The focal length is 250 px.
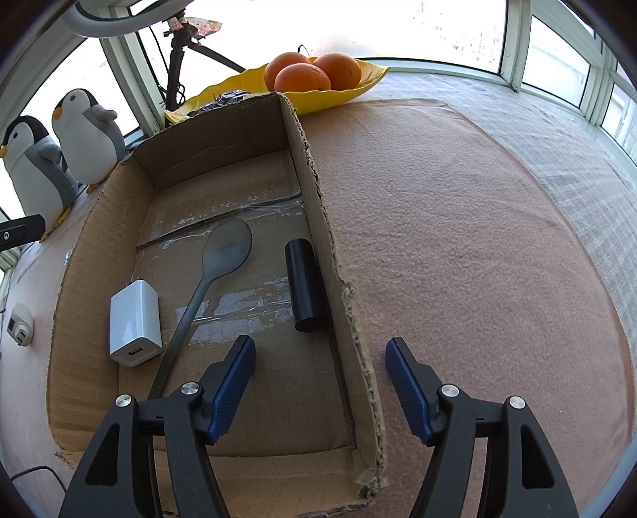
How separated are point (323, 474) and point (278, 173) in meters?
0.205

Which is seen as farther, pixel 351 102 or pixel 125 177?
pixel 351 102

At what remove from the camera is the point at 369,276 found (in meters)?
0.143

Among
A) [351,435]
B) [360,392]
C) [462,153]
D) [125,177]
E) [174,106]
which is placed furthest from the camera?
[174,106]

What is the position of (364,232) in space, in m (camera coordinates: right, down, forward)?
(0.030, -0.029, 0.159)

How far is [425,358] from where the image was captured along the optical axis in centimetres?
11.6

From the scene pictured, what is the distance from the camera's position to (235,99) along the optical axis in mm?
258

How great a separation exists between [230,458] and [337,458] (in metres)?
0.056

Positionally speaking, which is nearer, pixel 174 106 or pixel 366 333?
pixel 366 333

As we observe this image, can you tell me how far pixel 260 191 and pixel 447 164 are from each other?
169 millimetres

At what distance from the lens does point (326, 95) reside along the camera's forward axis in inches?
8.25

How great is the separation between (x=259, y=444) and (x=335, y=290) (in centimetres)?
8.7

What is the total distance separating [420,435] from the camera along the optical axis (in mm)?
64

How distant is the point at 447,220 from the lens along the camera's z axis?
0.156m

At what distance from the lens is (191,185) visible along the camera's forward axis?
0.673 ft

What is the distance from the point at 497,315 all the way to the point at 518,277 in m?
0.038

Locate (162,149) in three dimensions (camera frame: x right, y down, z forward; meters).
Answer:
(-0.151, -0.123, 0.179)

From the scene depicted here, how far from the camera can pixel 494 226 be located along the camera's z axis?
150 mm

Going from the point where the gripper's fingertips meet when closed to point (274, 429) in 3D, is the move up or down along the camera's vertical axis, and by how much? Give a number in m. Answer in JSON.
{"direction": "down", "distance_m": 0.039}

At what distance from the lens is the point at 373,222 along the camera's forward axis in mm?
162

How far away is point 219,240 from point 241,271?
0.035m

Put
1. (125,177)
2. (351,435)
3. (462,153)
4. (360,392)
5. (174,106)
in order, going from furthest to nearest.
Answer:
(174,106) → (462,153) → (125,177) → (351,435) → (360,392)

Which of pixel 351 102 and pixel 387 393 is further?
pixel 351 102

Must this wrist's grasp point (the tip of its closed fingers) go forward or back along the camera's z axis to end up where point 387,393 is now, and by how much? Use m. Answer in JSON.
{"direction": "back", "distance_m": 0.020}

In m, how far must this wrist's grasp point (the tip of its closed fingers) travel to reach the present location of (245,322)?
0.043

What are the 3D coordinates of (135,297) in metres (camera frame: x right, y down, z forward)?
(-0.116, 0.013, 0.124)

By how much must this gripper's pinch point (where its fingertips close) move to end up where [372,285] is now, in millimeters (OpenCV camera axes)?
(30, -31, 11)
